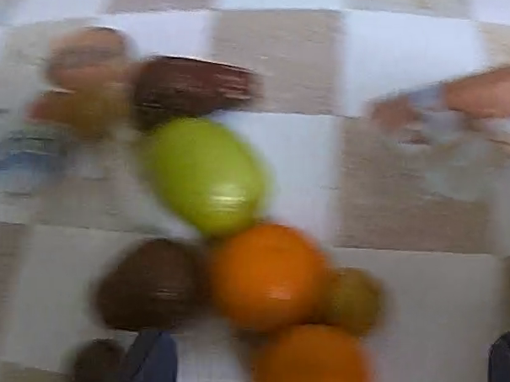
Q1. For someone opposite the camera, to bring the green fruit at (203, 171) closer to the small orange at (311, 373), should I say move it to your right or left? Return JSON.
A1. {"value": "left"}

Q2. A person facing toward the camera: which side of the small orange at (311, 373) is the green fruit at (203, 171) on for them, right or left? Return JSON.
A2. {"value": "right"}

